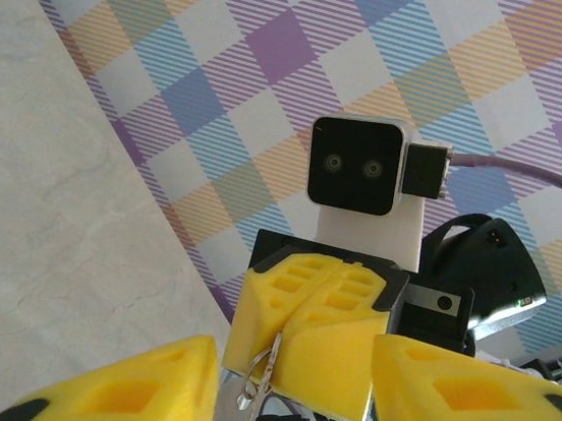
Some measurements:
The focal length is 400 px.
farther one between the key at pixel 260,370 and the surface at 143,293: surface at 143,293
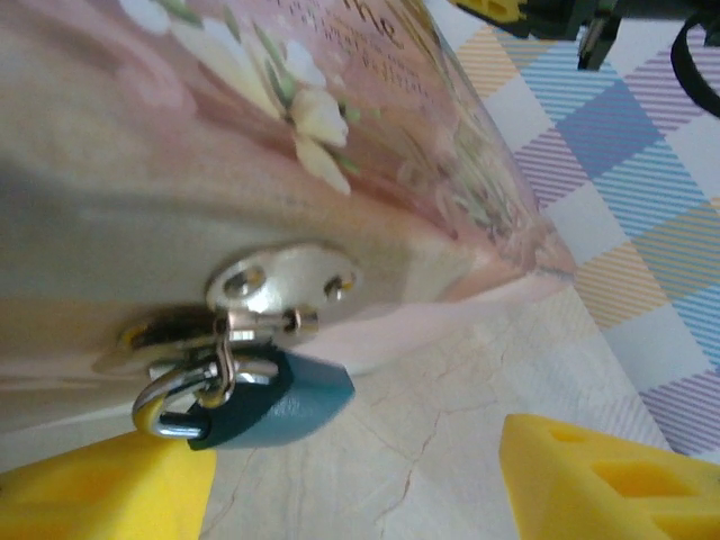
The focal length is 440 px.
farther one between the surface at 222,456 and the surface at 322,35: surface at 222,456
